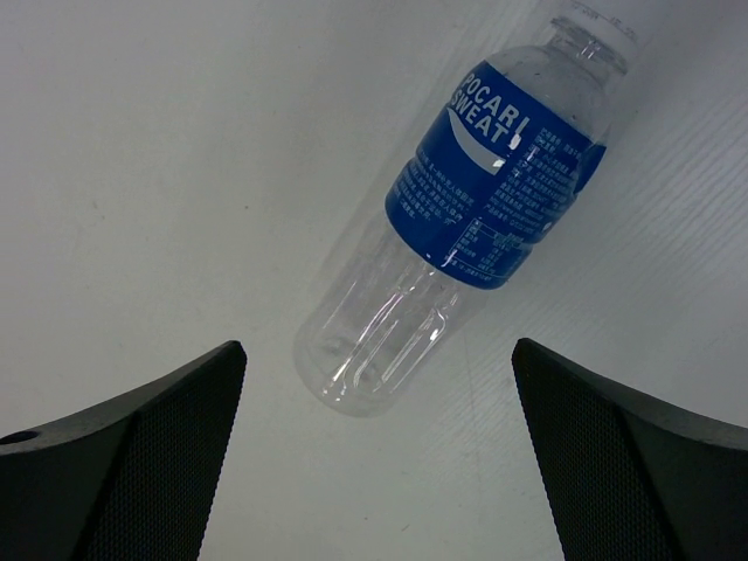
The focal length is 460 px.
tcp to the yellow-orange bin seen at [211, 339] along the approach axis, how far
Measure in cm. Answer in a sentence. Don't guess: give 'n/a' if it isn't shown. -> n/a
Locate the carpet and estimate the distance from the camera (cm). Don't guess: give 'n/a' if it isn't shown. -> n/a
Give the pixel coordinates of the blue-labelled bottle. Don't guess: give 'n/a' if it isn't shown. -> [466, 222]
